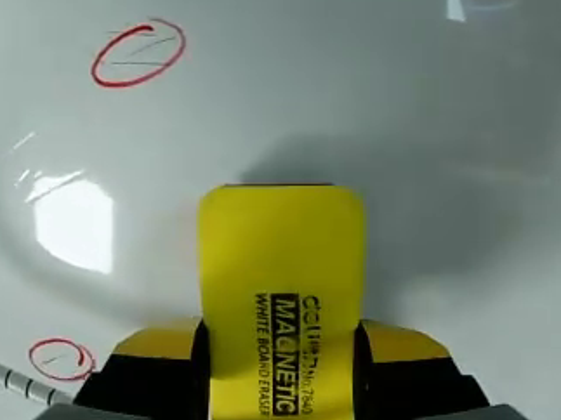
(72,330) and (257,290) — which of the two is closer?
(257,290)

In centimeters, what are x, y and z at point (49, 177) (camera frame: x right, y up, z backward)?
(-10.2, 1.1, -13.8)

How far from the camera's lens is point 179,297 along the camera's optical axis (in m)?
0.151

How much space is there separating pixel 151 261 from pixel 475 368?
176 millimetres

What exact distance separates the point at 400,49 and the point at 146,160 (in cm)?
11.3

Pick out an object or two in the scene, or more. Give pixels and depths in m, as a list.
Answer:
- eraser [280,264]: 0.101 m

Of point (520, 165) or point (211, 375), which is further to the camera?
point (520, 165)

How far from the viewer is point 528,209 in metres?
0.152

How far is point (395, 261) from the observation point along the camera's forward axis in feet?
0.501

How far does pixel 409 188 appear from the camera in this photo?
5.77 inches

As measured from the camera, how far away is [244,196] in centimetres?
10.1

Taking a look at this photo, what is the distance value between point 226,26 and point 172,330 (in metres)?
0.112

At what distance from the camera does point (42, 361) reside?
6.18 inches

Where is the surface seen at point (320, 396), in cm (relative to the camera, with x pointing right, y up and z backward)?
(1.2, -5.7, -10.1)

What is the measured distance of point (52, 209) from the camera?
14.1 centimetres

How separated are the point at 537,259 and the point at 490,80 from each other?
0.097 metres

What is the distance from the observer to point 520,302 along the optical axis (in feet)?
0.534
